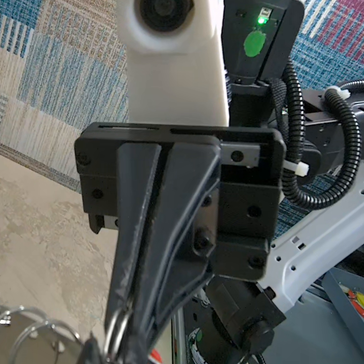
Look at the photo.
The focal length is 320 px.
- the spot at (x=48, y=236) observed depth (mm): 516
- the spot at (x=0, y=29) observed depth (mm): 578
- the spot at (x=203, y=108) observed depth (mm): 160
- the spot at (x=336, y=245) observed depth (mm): 432
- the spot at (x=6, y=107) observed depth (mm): 644
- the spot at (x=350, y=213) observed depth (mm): 433
